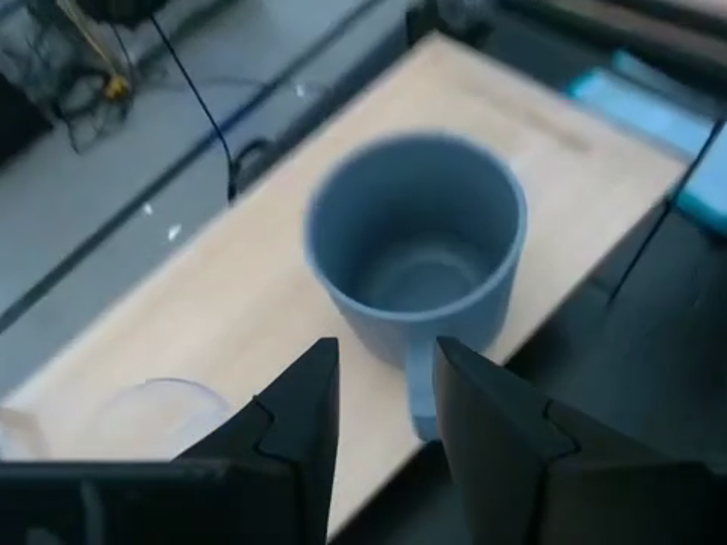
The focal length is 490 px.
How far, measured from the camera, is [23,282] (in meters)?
1.62

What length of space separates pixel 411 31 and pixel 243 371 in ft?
1.60

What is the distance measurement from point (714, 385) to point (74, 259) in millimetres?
1764

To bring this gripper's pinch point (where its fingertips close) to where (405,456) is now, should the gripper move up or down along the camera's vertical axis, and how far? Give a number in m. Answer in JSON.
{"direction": "down", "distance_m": 0.065}

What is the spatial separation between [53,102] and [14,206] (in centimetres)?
51.4

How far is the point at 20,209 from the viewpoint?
1.79 meters

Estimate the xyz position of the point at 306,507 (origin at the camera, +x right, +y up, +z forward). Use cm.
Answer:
(-0.8, -3.2, 6.6)

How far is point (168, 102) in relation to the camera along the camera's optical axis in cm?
189.5

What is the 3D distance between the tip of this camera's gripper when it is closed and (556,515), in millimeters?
55

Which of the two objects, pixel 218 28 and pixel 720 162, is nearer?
pixel 720 162

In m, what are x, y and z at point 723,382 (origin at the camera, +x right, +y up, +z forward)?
(0.255, -0.078, 0.354)

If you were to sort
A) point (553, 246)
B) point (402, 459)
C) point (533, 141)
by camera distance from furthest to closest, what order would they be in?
point (533, 141) → point (553, 246) → point (402, 459)

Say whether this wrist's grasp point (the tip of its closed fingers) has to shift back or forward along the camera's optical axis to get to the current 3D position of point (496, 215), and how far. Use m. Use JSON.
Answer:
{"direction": "forward", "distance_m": 0.100}

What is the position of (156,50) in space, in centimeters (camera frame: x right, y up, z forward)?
(-89.2, 95.5, 207.2)

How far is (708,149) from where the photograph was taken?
402 mm

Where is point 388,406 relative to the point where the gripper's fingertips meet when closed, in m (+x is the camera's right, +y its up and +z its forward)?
(0.006, -0.045, 0.130)

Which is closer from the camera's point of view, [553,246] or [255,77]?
[553,246]

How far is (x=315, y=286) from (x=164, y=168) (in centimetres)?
164.6

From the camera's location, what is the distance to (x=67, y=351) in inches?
11.60

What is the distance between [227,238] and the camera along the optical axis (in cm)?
30.7

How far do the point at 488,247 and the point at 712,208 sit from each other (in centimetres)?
28.3

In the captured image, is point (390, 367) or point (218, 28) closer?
point (390, 367)

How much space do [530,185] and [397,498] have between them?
9.43 inches

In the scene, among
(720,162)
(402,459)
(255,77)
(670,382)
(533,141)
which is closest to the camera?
(402,459)

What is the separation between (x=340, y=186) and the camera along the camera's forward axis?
0.20 metres

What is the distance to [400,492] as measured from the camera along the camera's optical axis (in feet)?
1.18

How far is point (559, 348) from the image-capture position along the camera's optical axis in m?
0.39
